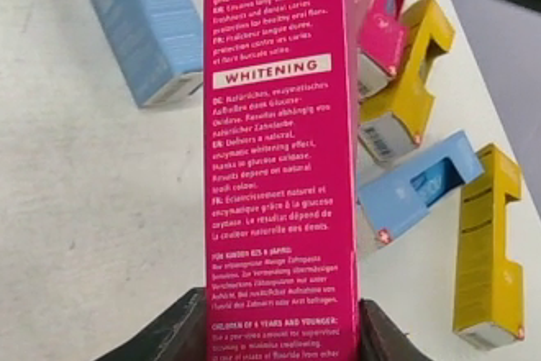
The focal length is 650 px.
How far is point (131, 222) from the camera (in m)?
0.304
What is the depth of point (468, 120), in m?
0.569
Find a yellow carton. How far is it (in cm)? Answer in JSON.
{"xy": [489, 279], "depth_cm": 45.1}
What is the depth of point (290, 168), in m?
0.138
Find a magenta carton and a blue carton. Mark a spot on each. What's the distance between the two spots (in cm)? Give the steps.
Magenta carton: pixel (281, 61), depth ~ 14.3 cm
Blue carton: pixel (150, 17), depth ~ 29.9 cm
Gap in the image plane ~ 9.2 cm
Depth gap = 29.9 - 14.3 = 15.6 cm
Total distance = sqrt(gap in the image plane**2 + depth gap**2) = sqrt(9.2**2 + 15.6**2) = 18.1 cm
